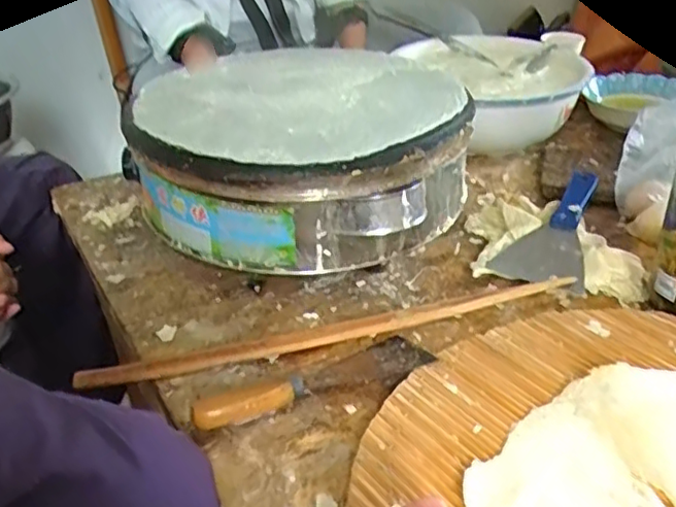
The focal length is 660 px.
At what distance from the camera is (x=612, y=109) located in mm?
1075

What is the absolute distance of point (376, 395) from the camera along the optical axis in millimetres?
552

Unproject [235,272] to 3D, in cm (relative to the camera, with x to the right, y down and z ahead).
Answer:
(-10.6, 2.0, 68.6)

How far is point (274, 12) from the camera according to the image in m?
1.244

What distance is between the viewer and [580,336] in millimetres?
581

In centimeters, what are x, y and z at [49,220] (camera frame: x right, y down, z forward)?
(-36.3, -4.2, 83.5)

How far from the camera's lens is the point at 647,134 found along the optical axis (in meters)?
0.796

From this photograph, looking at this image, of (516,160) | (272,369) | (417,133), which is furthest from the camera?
(516,160)

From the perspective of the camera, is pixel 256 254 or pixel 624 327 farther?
pixel 256 254

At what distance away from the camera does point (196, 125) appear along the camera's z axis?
655 millimetres

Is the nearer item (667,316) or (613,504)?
(613,504)

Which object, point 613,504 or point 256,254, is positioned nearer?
point 613,504

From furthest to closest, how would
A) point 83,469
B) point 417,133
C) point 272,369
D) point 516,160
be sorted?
point 516,160
point 417,133
point 272,369
point 83,469

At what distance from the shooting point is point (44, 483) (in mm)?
394

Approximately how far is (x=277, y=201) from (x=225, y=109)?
11.5 cm

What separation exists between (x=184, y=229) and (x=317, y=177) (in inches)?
5.95

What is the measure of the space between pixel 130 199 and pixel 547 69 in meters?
0.612

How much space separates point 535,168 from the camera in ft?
2.992

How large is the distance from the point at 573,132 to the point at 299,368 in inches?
25.79

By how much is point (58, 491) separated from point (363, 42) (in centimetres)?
103.7

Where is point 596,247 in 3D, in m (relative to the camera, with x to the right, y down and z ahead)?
(0.271, -0.006, 0.696)

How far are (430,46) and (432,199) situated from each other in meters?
0.474

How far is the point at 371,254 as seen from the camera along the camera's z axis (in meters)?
0.671
